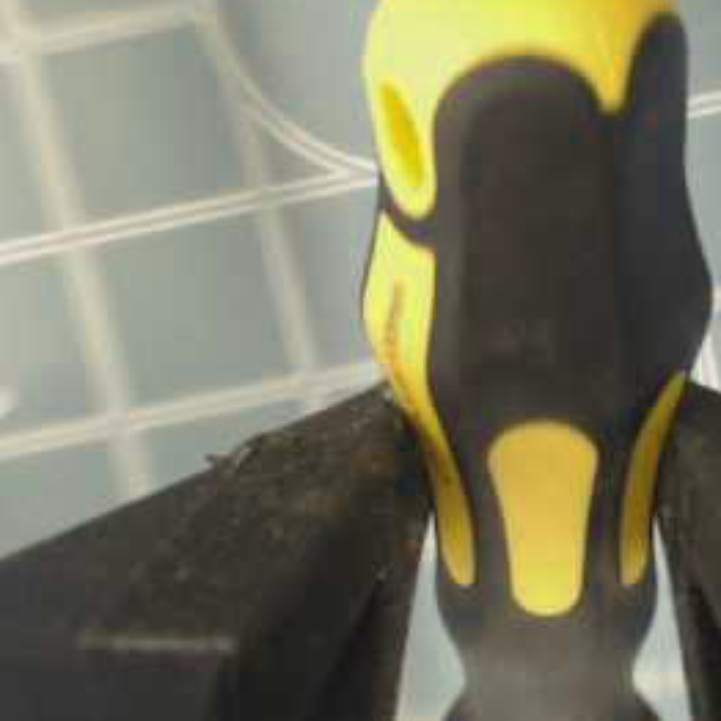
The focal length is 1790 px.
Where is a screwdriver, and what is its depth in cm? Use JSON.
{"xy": [543, 127], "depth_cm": 11.1}
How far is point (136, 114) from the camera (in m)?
0.226
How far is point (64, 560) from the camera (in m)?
0.104
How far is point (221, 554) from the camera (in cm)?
10.6
